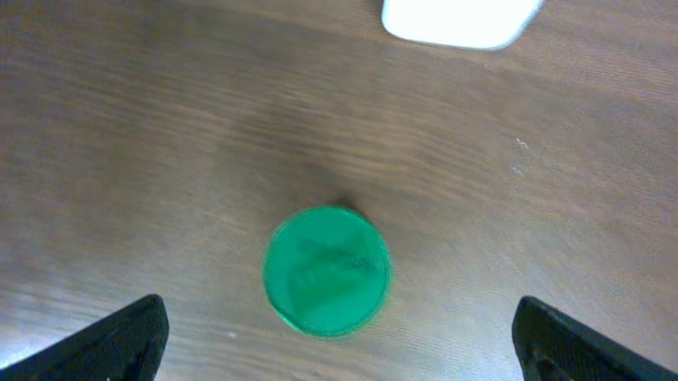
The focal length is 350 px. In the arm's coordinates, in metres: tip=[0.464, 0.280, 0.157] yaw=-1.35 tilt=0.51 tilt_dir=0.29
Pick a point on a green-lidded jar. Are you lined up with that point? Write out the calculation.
Green-lidded jar: at (328, 262)
Going straight down, the gripper lands at: (342, 271)
Offset right in the image ≈ -0.007 m
Offset up in the image ≈ 0.005 m
Image right, in the arm's axes = (cos(yaw), sin(yaw)) = (cos(-1.35), sin(-1.35)) = (0.219, -0.976)
Image up, in the arm's axes = (-sin(yaw), cos(yaw)) = (0.976, 0.219)
Move = offset right * image right + offset up * image up = -0.007 * (0.219, -0.976) + 0.005 * (0.976, 0.219) = (0.003, 0.008) m
Goal = tip + move = (0.464, 0.280) + (0.003, 0.008) = (0.467, 0.288) m
Length of the move = sqrt(0.003^2 + 0.008^2) = 0.009 m
Lined up (within 0.02 m)? 0.009 < 0.02, so yes
